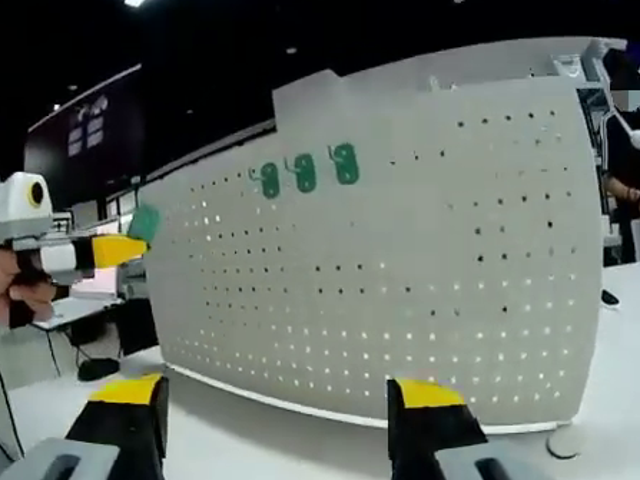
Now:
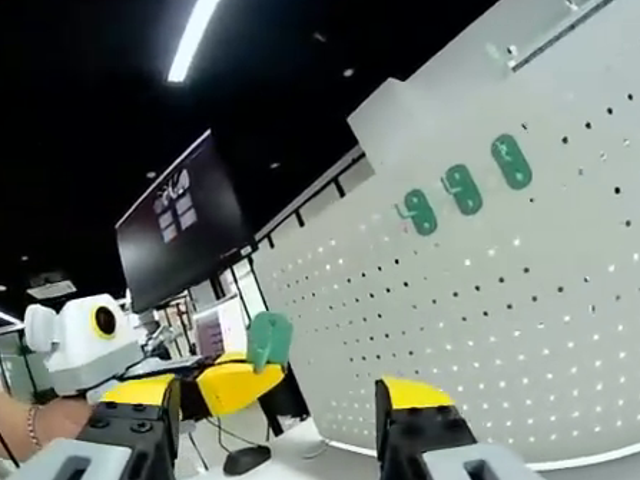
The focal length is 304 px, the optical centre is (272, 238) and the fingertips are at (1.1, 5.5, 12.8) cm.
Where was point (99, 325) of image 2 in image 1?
[32, 195]
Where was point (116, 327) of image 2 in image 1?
[42, 200]
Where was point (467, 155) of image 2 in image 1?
[316, 149]
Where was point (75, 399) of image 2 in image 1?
[4, 249]
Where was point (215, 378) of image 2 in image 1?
[104, 242]
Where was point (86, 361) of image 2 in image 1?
[18, 218]
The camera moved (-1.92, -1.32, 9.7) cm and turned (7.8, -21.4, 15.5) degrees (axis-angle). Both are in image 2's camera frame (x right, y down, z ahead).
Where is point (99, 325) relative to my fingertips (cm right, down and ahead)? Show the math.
Match in image 1: (32, 195)
Lens distortion: too large to triangulate
Depth by eye ~ 18.9 cm
Right of the camera ~ -12.6 cm
Down from the camera ~ 6.4 cm
From the fingertips = (right, down, depth) - fingertips = (-12.6, 6.4, 18.9) - (1.1, 5.5, 12.8) = (-13.7, 0.9, 6.1) cm
Between the fingers? no
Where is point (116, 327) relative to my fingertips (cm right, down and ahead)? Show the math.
Match in image 1: (42, 200)
Lens distortion: too large to triangulate
Depth by eye ~ 20.5 cm
Right of the camera ~ -12.0 cm
Down from the camera ~ 6.8 cm
From the fingertips = (right, down, depth) - fingertips = (-12.0, 6.8, 20.5) - (1.1, 5.5, 12.8) = (-13.1, 1.3, 7.7) cm
Between the fingers? no
